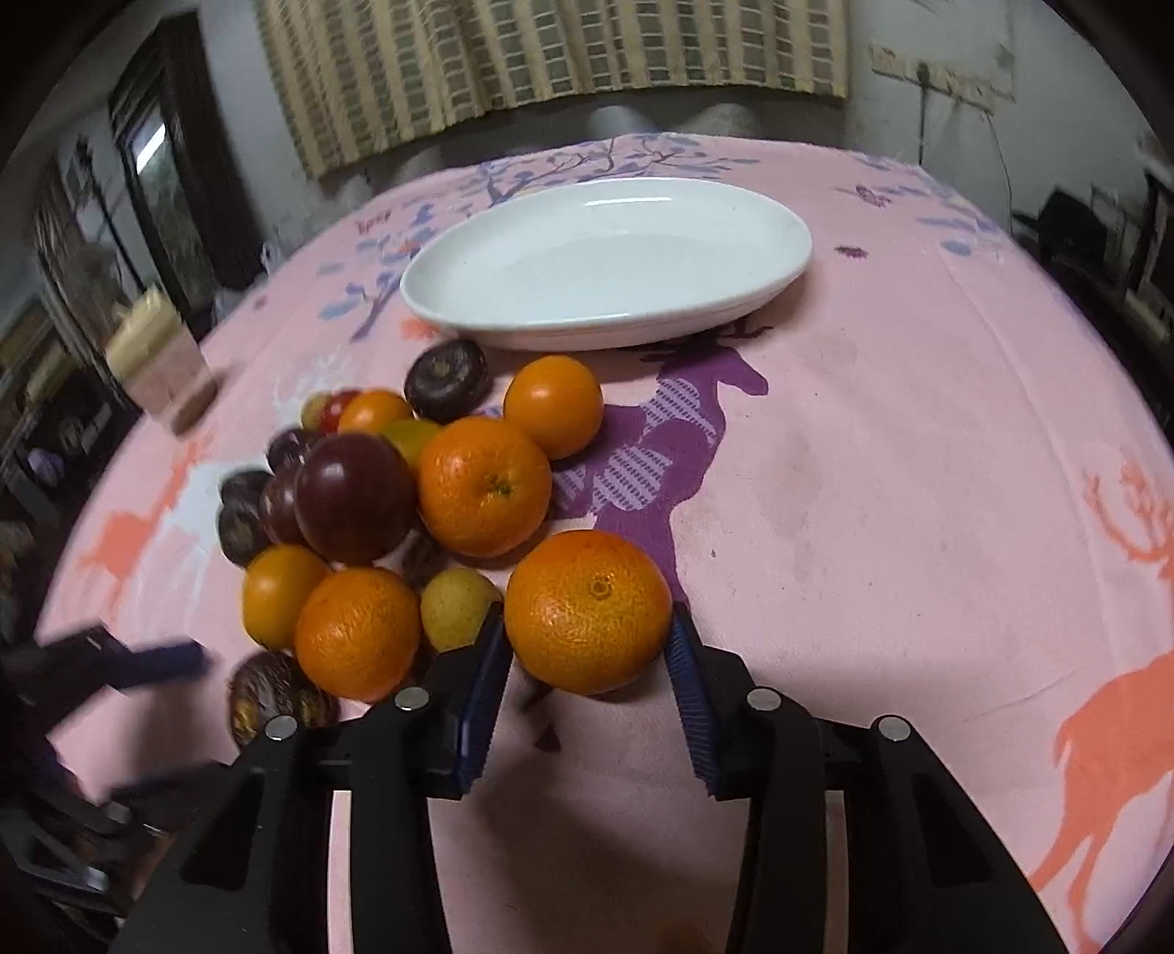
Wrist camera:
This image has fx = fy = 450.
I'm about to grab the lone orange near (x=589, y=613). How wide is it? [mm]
41
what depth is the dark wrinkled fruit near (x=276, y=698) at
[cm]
10.6
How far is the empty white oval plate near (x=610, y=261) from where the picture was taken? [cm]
26.5
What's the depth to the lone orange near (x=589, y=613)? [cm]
9.8
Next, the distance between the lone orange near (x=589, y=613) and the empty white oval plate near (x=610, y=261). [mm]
246
